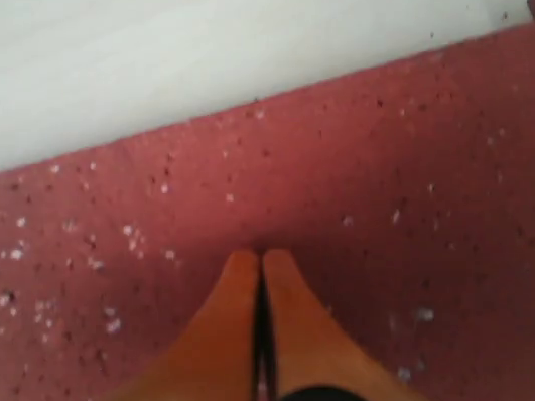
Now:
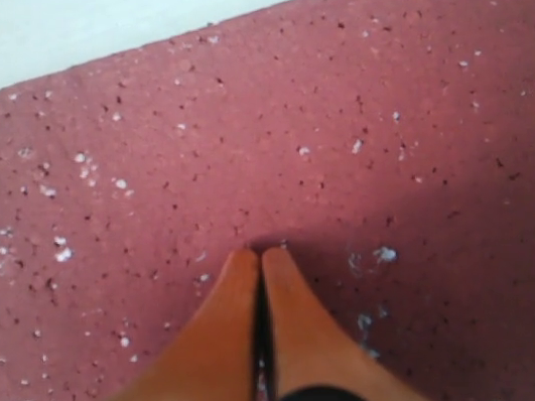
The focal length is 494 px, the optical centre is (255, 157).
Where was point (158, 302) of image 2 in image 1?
out of view
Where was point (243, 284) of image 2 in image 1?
on the gripper
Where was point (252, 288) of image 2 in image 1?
on the gripper
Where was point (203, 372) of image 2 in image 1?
on the gripper
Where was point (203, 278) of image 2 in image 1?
out of view
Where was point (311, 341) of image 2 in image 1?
on the gripper
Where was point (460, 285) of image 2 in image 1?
out of view
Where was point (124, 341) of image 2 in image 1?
out of view
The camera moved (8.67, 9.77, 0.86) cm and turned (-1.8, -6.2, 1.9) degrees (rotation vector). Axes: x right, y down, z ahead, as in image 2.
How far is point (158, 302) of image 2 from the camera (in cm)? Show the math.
In image 1: out of view, so can't triangulate
Depth ≈ 12.1 cm
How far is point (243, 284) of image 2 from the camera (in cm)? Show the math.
In image 1: it moves with the camera, so can't triangulate
Depth ≈ 9.7 cm
